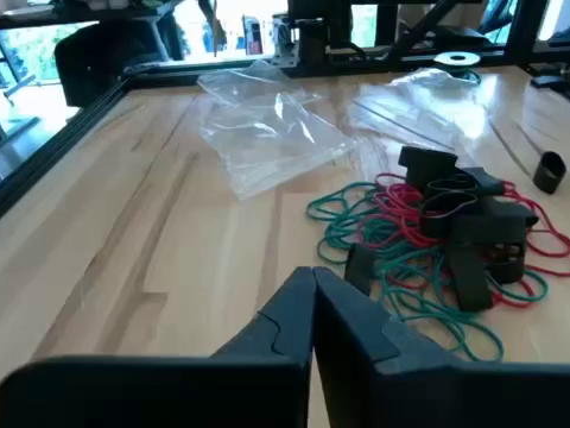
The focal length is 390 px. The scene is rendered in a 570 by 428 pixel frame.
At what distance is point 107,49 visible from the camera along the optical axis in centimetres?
262.0

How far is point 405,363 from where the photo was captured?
5.6 centimetres

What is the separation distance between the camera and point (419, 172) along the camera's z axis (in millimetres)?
376

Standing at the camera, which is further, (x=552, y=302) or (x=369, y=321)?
(x=552, y=302)

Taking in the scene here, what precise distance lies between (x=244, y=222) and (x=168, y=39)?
2759mm

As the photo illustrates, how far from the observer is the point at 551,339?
25.3 cm

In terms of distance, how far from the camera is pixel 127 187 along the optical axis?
17.68 inches

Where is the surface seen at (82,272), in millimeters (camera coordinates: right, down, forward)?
(-182, 53, 340)

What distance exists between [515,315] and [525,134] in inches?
11.33

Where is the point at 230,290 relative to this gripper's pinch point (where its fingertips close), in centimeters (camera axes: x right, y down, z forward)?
(-5.2, 4.2, 20.2)

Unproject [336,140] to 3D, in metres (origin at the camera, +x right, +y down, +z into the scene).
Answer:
(0.066, -0.094, 0.497)

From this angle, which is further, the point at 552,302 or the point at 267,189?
the point at 267,189

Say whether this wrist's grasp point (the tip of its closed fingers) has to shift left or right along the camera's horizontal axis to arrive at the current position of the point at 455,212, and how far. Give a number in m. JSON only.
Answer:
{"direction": "right", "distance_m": 0.125}

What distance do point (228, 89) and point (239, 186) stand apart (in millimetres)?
310

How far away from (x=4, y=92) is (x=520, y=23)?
13.577ft

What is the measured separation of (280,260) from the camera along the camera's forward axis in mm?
333

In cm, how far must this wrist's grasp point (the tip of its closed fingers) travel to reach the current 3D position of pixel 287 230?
25.6

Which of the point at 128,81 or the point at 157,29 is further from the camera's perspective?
the point at 157,29

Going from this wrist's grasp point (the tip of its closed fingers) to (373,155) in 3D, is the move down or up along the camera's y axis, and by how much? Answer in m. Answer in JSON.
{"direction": "up", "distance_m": 0.090}

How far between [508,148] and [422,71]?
10.19 inches

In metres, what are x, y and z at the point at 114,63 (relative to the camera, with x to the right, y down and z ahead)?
(-1.192, -1.049, 2.655)

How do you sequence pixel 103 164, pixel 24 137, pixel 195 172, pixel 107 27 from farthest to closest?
pixel 24 137 > pixel 107 27 > pixel 103 164 > pixel 195 172

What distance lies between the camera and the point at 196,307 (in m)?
0.300

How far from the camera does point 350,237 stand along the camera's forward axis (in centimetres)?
34.6

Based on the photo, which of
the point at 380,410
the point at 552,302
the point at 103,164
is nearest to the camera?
the point at 380,410

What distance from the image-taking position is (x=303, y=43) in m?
0.690

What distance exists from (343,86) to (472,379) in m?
0.663
